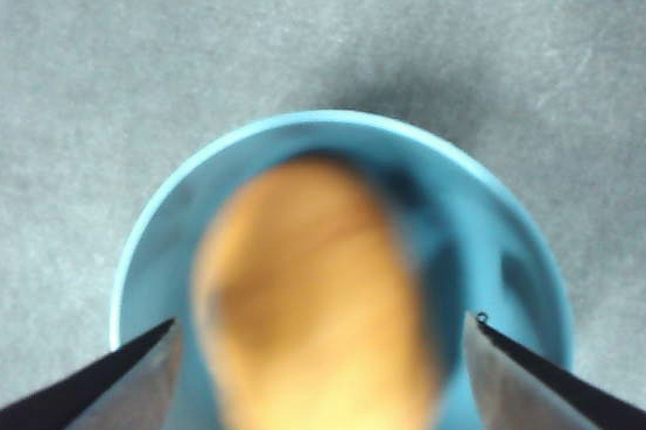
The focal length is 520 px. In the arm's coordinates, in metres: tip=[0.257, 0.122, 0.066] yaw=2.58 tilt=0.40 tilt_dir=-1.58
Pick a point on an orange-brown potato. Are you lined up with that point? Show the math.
Orange-brown potato: at (313, 319)
Where the gripper would land: (327, 331)
Offset right in the image: about -0.003 m
Offset up in the image: about 0.003 m
Image right, in the arm's axes = (cos(yaw), sin(yaw)) = (cos(2.58), sin(2.58)) = (-0.846, 0.533)
Image up, in the arm's axes = (-sin(yaw), cos(yaw)) = (-0.533, -0.846)
Move = offset right * image right + offset up * image up = -0.003 * (-0.846, 0.533) + 0.003 * (-0.533, -0.846) = (0.001, -0.004) m
Goal = tip + move = (0.257, 0.122) + (0.001, -0.004) = (0.258, 0.118) m
Distance to move = sqrt(0.001^2 + (-0.004)^2) = 0.004 m
Lined up (within 0.02 m)? 0.004 < 0.02, so yes
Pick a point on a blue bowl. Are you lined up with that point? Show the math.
Blue bowl: at (505, 255)
Where the gripper would land: (327, 331)
Offset right in the image: about 0.045 m
Offset up in the image: about 0.020 m
Image right, in the arm's axes = (cos(yaw), sin(yaw)) = (cos(2.58), sin(2.58)) = (-0.846, 0.533)
Image up, in the arm's axes = (-sin(yaw), cos(yaw)) = (-0.533, -0.846)
Move = offset right * image right + offset up * image up = 0.045 * (-0.846, 0.533) + 0.020 * (-0.533, -0.846) = (-0.049, 0.007) m
Goal = tip + move = (0.257, 0.122) + (-0.049, 0.007) = (0.208, 0.129) m
Distance to move = sqrt((-0.049)^2 + 0.007^2) = 0.049 m
Lined up (within 0.02 m)? 0.049 >= 0.02, so no
